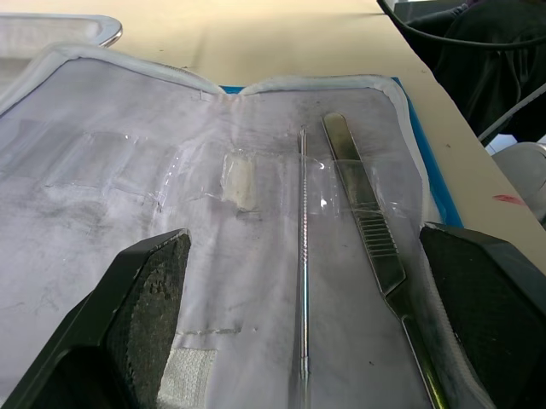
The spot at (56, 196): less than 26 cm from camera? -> yes
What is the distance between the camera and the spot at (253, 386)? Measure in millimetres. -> It's about 76 mm away.
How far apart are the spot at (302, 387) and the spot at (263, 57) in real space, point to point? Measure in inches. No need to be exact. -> They're about 7 in apart.
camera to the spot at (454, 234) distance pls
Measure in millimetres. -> Depth: 82 mm.
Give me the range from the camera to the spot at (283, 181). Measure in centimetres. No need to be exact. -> Roughly 12 cm from the viewpoint.
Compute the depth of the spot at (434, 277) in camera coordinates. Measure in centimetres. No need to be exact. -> Close to 9 cm.
